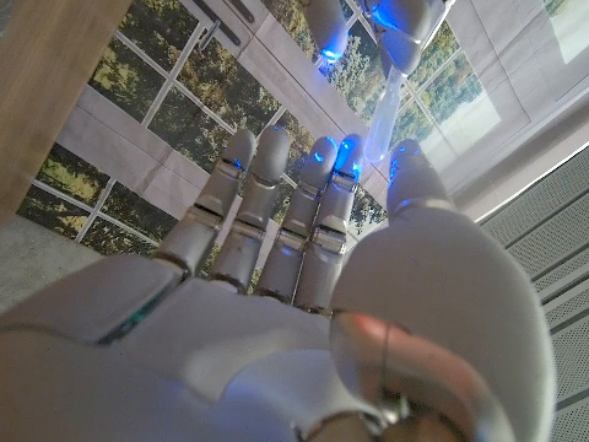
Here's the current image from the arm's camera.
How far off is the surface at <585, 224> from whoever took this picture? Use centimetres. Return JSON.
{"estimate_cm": 108.7}
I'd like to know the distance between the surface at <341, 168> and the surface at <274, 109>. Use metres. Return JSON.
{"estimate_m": 0.518}
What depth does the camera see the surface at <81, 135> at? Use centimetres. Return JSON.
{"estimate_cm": 62.4}
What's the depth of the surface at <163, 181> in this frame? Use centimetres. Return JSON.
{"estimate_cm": 68.3}
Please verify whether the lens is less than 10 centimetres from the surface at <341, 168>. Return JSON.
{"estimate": false}
